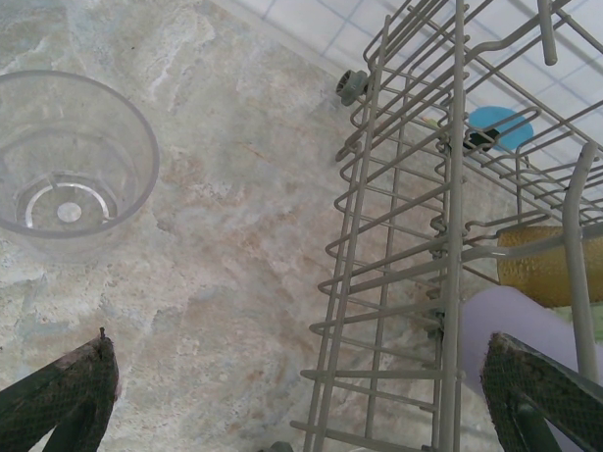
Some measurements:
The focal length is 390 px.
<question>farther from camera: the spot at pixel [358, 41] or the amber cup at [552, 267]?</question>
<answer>spot at pixel [358, 41]</answer>
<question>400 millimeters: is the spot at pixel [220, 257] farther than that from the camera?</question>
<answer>No</answer>
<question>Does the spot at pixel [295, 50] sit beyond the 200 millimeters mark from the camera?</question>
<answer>Yes</answer>
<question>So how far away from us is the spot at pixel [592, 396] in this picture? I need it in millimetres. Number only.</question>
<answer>64</answer>
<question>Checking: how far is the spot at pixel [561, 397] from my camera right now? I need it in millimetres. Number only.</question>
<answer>69</answer>
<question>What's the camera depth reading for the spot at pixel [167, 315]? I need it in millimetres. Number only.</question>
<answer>251</answer>
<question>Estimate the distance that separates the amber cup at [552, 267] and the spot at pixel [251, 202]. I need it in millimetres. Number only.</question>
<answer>242</answer>
